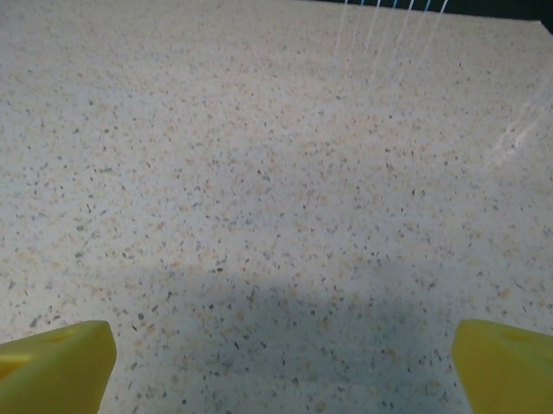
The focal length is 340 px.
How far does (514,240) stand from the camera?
7.98 inches

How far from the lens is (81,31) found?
1.050ft

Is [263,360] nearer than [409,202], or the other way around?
[263,360]

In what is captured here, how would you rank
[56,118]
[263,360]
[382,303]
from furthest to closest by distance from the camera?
1. [56,118]
2. [382,303]
3. [263,360]

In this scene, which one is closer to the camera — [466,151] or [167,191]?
[167,191]

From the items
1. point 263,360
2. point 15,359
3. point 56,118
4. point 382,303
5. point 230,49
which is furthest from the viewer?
point 230,49

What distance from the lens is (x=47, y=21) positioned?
0.328 meters

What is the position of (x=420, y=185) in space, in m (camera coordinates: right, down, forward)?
(0.095, -0.014, 0.225)

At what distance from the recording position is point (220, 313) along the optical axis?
0.165 m

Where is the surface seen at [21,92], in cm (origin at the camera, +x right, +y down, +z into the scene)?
(-19.4, -8.7, 25.9)

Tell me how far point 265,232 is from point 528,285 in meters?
0.147

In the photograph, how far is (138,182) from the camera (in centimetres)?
21.2

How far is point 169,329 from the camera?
0.519ft

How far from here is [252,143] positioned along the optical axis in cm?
24.0

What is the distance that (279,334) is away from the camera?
0.525 feet

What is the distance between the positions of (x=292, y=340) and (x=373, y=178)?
0.120m

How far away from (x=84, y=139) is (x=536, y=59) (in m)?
0.422

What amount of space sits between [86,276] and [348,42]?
1.017ft

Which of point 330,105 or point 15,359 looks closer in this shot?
point 15,359

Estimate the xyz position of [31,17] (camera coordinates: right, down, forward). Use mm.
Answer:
(-236, -182, 330)

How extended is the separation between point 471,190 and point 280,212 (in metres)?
0.130

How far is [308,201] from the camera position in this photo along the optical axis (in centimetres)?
21.1

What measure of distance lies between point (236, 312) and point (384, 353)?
0.072m
